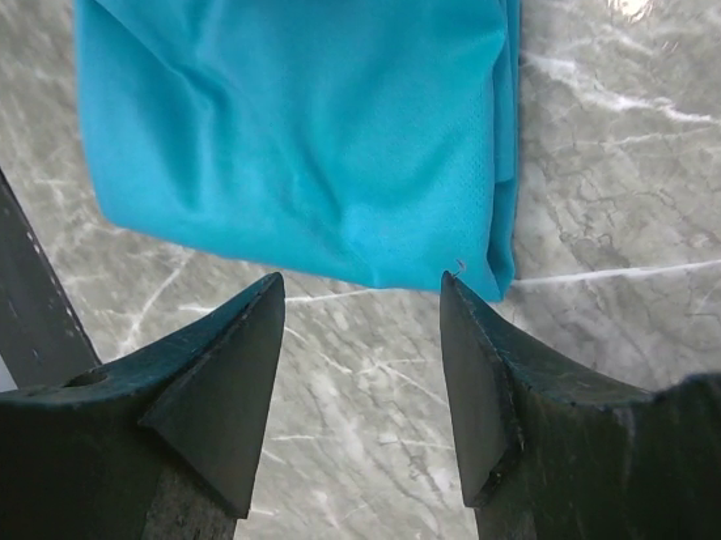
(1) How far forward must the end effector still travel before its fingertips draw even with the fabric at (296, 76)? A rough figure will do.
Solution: ~91 millimeters
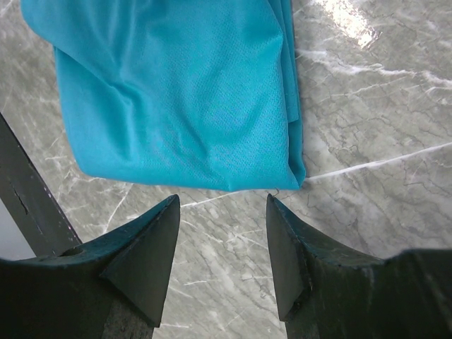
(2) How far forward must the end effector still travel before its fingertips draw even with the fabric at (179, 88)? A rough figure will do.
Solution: ~86 millimeters
